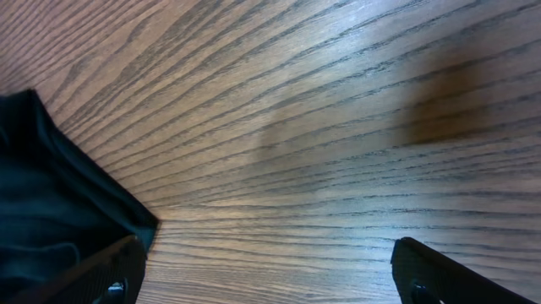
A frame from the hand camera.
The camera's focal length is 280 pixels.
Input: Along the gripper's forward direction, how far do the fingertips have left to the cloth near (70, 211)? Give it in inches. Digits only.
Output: 4.8
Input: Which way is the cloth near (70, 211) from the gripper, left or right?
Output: left
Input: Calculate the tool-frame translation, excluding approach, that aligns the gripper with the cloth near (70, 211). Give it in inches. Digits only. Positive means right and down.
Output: (-6.9, 3.0)
